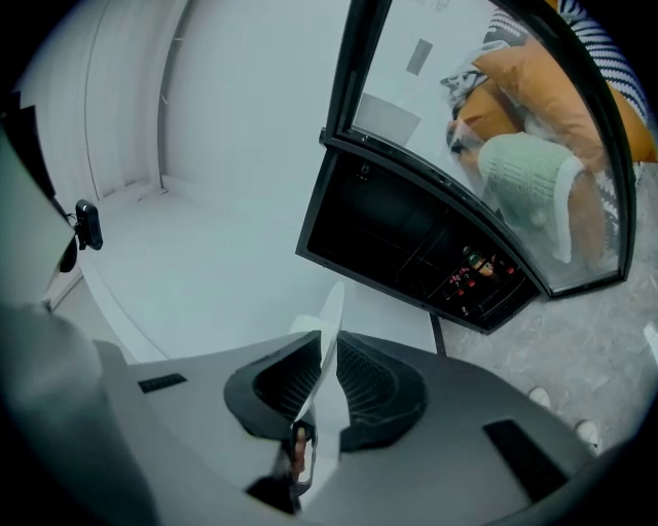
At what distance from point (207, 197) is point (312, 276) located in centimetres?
103.8

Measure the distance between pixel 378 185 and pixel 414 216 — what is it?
0.207 meters

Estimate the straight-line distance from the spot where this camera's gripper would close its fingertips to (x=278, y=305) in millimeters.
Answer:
659

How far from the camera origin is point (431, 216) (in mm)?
590

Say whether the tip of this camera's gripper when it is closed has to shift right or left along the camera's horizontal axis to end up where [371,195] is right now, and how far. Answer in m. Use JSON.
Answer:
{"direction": "right", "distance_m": 0.189}

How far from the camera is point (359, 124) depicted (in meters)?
0.232

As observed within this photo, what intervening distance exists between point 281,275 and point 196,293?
0.433m

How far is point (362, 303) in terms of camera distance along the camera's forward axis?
87.5 cm

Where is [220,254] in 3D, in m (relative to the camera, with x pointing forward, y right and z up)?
(0.792, -0.622, 0.025)

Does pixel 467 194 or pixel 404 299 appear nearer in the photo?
pixel 467 194

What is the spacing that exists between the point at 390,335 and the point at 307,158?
40.90 inches

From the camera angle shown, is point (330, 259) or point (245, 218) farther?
point (245, 218)

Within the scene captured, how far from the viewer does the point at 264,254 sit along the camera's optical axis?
90.2cm

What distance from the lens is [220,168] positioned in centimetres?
83.8

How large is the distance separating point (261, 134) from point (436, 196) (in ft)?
2.996

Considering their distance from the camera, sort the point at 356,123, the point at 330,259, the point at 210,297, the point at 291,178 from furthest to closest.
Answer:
the point at 291,178
the point at 210,297
the point at 330,259
the point at 356,123

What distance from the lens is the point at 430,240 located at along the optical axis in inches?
25.29

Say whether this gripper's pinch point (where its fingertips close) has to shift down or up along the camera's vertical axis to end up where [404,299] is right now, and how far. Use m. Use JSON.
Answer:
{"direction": "down", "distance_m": 0.091}

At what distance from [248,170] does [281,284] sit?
720 mm

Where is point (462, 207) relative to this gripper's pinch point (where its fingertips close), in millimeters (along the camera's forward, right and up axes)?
(147, 283, 160)

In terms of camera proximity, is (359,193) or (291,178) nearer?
(359,193)

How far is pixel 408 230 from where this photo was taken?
656 mm

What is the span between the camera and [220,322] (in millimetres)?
550

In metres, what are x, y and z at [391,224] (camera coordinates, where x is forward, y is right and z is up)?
(0.663, 0.282, 0.154)

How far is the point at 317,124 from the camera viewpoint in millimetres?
616

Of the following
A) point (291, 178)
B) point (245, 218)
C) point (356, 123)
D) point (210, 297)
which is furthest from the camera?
point (245, 218)

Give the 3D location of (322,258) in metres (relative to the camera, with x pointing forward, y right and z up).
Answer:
(0.491, -0.020, 0.001)
